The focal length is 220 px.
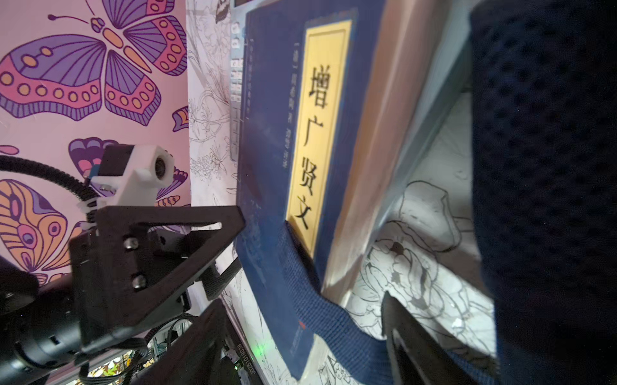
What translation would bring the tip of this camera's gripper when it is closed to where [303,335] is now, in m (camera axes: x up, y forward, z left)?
(-0.027, 0.028, 0.000)

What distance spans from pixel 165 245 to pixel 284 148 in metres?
0.13

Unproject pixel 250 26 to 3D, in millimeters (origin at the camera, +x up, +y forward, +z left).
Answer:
(97, 139, 33)

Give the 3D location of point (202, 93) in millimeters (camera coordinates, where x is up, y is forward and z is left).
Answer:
(119, 291, 134)

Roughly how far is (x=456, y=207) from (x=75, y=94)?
1.521 feet

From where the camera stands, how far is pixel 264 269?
0.16 metres

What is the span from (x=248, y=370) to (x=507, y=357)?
33.4 cm

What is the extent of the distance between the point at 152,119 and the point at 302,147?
0.39m

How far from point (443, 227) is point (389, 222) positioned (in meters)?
0.03

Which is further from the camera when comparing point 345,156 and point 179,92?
point 179,92

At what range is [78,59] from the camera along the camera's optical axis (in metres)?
0.29

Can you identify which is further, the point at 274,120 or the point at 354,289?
the point at 354,289

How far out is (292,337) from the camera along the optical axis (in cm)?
13.3

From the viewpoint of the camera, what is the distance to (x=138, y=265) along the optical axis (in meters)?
0.12

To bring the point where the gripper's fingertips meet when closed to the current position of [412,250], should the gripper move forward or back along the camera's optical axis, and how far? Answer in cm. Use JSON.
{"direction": "forward", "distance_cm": 2.1}

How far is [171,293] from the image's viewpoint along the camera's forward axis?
11.4 cm

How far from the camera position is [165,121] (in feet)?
1.29

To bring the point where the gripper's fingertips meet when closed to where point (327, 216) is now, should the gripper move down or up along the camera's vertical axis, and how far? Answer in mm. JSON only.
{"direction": "up", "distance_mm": 39}

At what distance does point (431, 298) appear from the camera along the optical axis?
113 mm

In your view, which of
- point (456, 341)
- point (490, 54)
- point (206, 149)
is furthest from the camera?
point (206, 149)

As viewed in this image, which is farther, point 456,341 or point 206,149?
point 206,149

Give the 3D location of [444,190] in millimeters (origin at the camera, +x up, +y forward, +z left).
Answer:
(-1, 101, -66)

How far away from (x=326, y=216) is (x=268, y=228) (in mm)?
63

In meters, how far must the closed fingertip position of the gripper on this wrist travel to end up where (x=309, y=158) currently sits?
0.06

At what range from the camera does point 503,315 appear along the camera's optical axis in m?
0.07

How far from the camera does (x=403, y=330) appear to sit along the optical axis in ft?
0.26

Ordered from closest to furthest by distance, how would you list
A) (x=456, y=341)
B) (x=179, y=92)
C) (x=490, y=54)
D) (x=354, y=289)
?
(x=490, y=54) → (x=456, y=341) → (x=354, y=289) → (x=179, y=92)
